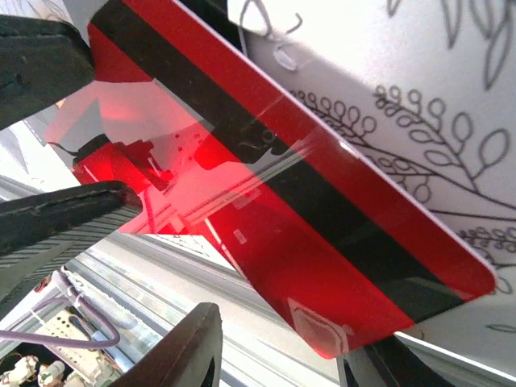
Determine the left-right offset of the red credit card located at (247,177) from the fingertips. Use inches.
0.3 inches to the left
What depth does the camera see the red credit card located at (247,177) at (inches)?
2.6 inches
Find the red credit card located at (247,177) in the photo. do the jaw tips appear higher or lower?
lower
